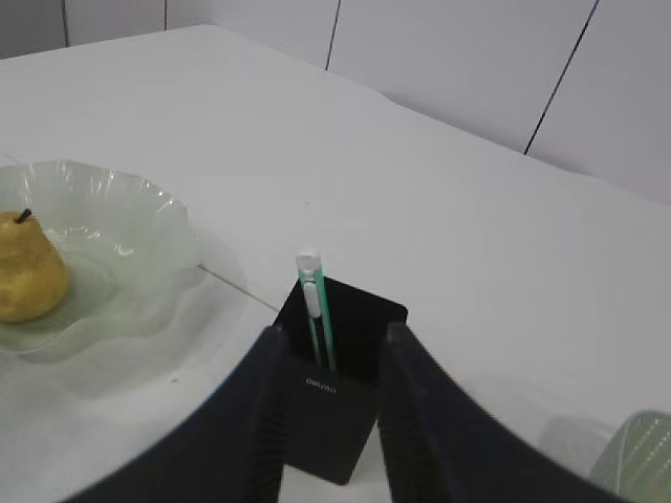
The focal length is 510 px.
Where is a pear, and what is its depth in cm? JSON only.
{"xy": [25, 266], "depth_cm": 35.6}
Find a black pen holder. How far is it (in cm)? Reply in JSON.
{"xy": [325, 418], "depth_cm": 30.2}
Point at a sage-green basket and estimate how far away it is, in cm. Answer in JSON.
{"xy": [641, 450], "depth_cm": 33.2}
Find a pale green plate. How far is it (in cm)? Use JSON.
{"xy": [137, 226], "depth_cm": 46.4}
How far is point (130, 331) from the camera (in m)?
0.40
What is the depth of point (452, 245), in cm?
59.0
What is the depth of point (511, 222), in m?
0.66
